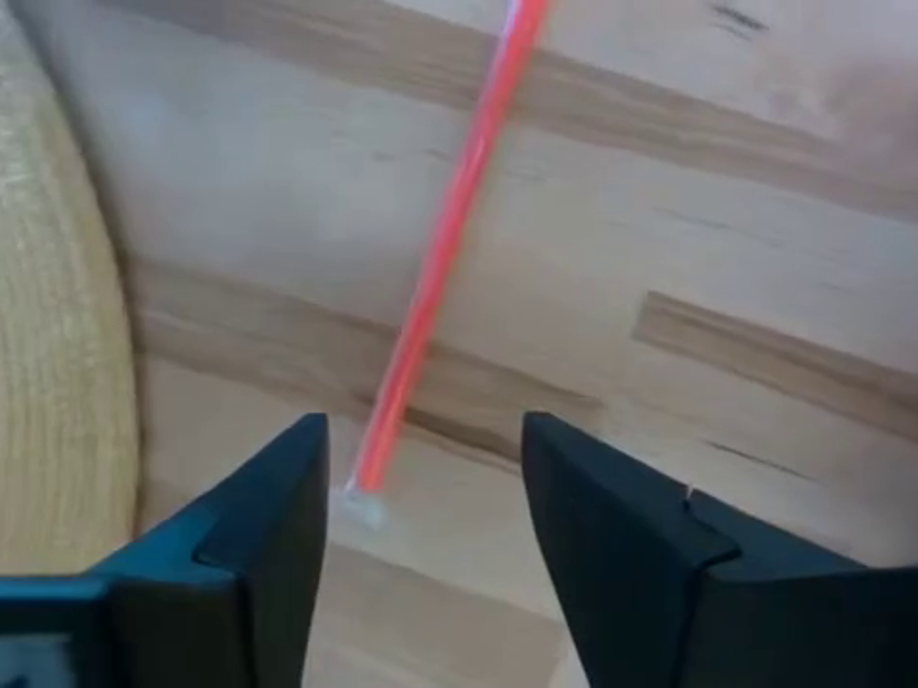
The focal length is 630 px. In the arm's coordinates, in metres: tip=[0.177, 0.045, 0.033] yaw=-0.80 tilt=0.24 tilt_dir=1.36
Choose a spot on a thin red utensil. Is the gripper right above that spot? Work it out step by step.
Thin red utensil: at (373, 465)
Spot straight below the gripper: (449, 384)
Error right in the image ≈ -0.019 m
Error up in the image ≈ -0.022 m
Image right, in the arm's axes = (cos(yaw), sin(yaw)) = (cos(-0.80), sin(-0.80)) = (0.697, -0.717)
Image up, in the arm's axes = (-sin(yaw), cos(yaw)) = (0.717, 0.697)
Move = error right * image right + error up * image up = -0.019 * (0.697, -0.717) + (-0.022) * (0.717, 0.697) = (-0.029, -0.002) m
New position = tip + move = (0.177, 0.045) + (-0.029, -0.002) = (0.148, 0.043) m
Distance to move = sqrt((-0.029)^2 + (-0.002)^2) = 0.029 m
Lined up (within 0.02 m)? 0.029 >= 0.02, so no
